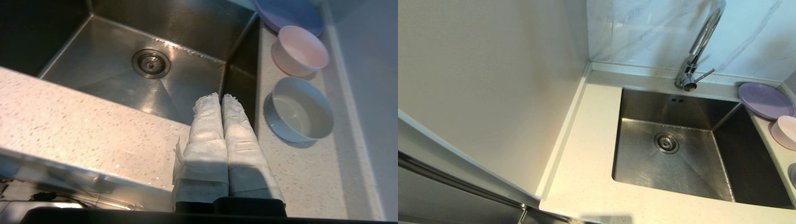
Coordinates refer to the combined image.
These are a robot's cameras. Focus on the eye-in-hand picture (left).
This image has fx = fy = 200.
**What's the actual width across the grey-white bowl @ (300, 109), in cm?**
The span of the grey-white bowl @ (300, 109) from edge to edge is 12 centimeters.

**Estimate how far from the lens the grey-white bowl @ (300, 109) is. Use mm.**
Looking through the camera, the grey-white bowl @ (300, 109) is about 392 millimeters away.

